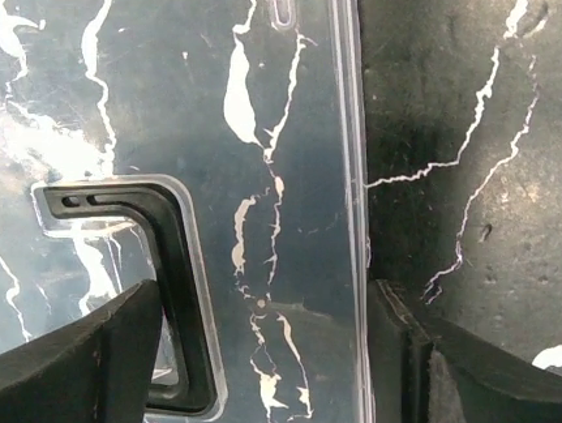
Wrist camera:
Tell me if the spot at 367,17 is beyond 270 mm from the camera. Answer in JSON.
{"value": false}
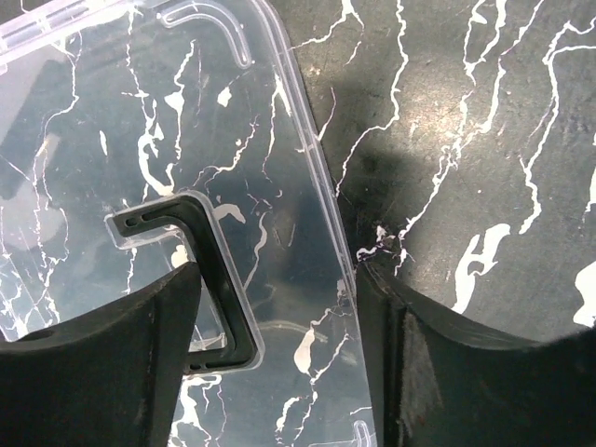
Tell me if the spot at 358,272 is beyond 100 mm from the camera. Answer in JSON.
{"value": true}
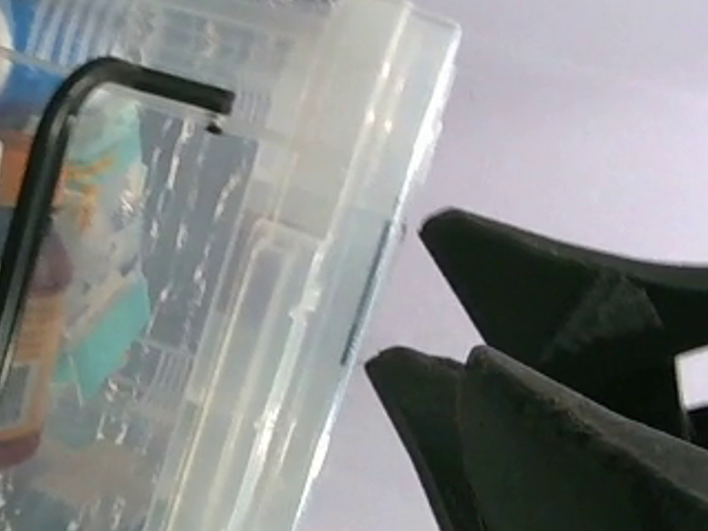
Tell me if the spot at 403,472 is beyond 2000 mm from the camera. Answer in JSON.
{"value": false}
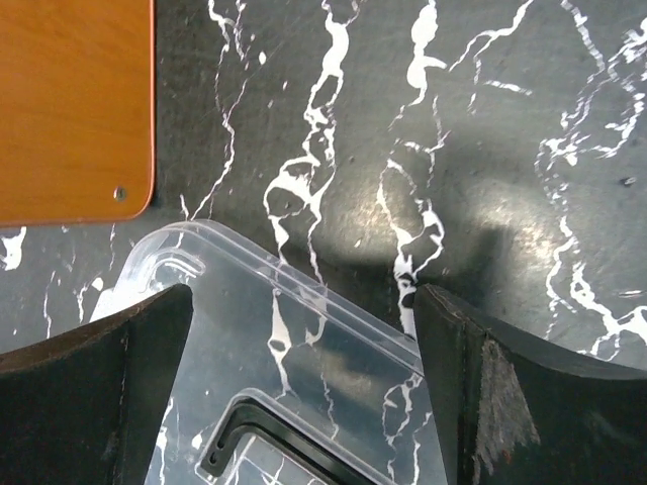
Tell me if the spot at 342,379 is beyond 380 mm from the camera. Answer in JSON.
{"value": false}
